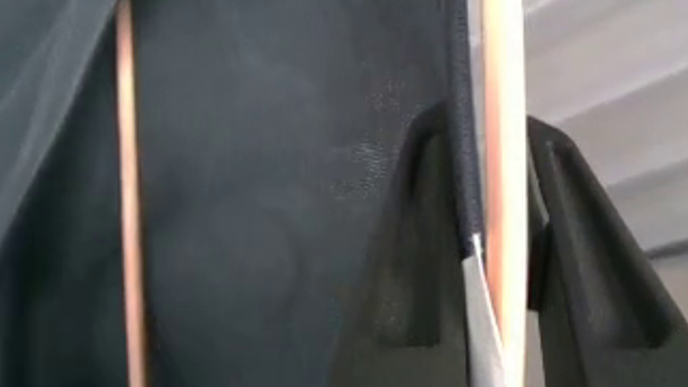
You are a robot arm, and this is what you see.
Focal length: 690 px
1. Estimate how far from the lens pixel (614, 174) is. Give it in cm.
131.3
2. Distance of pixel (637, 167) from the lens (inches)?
50.8
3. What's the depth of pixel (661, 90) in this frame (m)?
1.142
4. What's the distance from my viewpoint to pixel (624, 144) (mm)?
1256
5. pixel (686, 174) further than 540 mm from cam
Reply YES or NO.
YES
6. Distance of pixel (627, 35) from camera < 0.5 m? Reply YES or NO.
NO
